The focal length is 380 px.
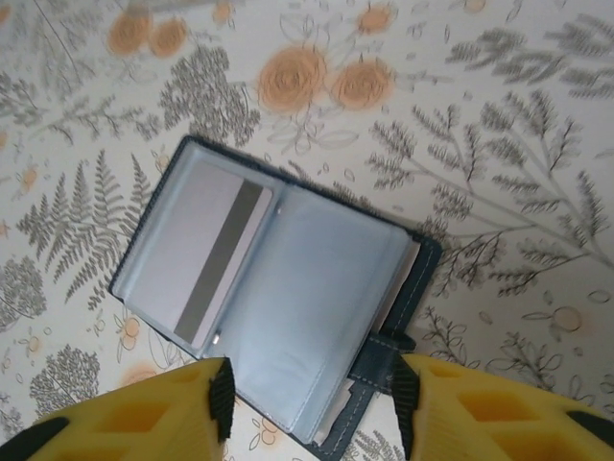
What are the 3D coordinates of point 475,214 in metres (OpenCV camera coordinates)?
(0.070, -0.007, 0.158)

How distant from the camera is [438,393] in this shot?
69mm

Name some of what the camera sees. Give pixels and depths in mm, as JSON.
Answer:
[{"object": "card holder", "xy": [326, 289], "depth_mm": 162}, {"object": "striped card", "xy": [197, 245], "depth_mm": 194}]

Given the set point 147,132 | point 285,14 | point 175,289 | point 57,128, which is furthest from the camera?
point 57,128

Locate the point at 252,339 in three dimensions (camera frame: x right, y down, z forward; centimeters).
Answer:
(-2.6, 5.0, 17.0)

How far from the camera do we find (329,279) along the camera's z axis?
0.16 m

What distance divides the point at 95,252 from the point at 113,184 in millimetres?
44

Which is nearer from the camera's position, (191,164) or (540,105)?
(540,105)

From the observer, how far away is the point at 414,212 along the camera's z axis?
0.551 feet

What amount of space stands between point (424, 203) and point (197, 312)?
0.395 ft

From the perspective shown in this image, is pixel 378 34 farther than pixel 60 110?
No

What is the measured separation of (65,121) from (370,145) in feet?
0.76

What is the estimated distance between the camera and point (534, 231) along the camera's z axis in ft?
0.49

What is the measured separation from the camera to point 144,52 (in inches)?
10.14

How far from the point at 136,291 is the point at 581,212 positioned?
0.694ft

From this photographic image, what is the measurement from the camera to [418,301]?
0.16 m

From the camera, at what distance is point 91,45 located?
281 mm

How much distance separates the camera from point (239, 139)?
211 mm
